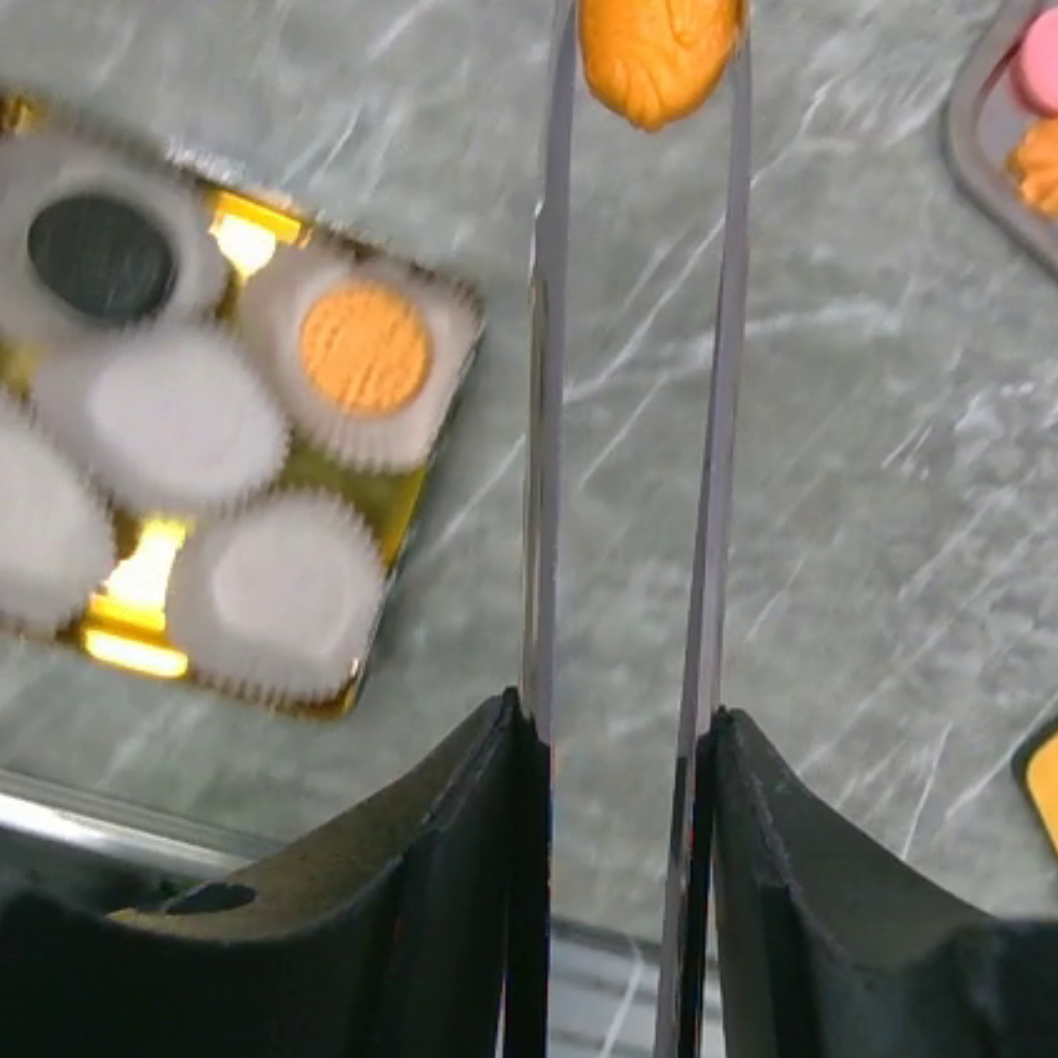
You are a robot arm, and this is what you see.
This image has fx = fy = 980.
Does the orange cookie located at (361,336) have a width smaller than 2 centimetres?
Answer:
no
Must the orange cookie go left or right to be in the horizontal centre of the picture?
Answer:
right
